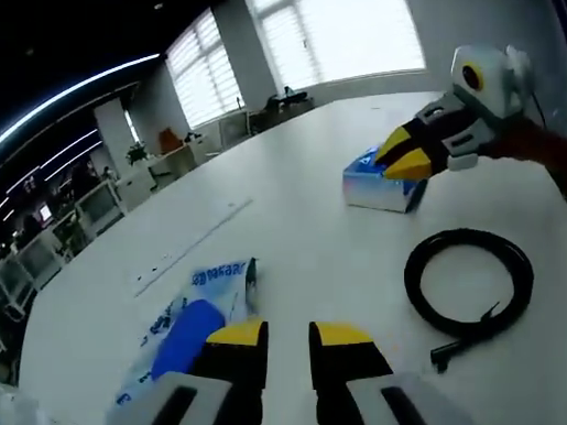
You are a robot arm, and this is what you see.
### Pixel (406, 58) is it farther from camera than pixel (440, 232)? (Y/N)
Y

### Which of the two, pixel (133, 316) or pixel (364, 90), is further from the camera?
Pixel (364, 90)

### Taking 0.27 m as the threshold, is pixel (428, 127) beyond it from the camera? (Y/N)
N

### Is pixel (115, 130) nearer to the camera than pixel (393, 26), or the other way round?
Pixel (393, 26)

